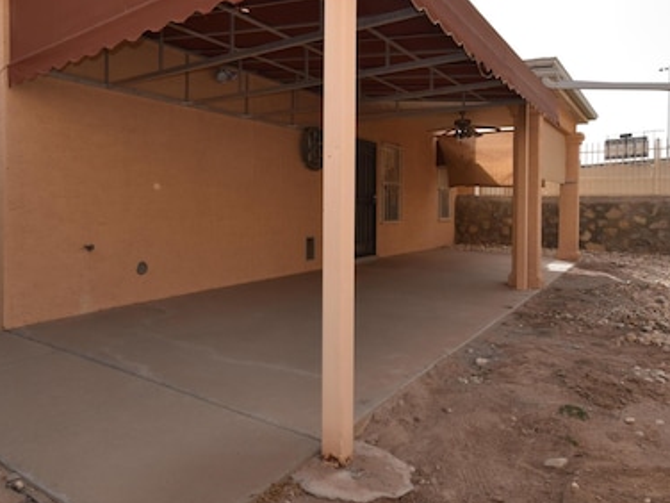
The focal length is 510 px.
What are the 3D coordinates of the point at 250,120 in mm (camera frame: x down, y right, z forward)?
(-1950, -1272, 7348)

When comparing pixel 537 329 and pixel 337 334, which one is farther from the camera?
pixel 537 329

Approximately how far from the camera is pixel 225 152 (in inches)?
272

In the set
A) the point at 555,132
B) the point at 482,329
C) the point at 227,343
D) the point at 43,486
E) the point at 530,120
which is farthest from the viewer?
the point at 555,132

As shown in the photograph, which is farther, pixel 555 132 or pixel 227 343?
pixel 555 132

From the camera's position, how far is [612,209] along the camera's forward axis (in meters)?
14.2

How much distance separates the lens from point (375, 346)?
4.47 m

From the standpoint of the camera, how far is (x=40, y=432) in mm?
2711

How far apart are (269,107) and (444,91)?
105 inches

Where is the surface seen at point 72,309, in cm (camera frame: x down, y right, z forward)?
(60, -274, 511)

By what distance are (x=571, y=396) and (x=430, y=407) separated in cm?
102

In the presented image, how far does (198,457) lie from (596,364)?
3275 mm

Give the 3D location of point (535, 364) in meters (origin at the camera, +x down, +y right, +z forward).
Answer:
(0.87, 1.55, 4.34)

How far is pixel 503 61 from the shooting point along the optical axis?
451cm

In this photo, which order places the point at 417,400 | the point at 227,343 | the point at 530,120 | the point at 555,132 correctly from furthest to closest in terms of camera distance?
the point at 555,132 → the point at 530,120 → the point at 227,343 → the point at 417,400

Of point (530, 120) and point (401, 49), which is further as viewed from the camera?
point (530, 120)

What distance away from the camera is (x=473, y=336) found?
4949 millimetres

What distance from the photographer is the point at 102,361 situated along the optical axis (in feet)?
12.6

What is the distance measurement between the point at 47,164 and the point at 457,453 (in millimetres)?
4340

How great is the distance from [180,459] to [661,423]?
2.83 metres

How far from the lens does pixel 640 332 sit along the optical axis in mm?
5568

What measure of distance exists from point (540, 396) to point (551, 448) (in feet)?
2.38

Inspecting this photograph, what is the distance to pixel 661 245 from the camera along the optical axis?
13.5 m
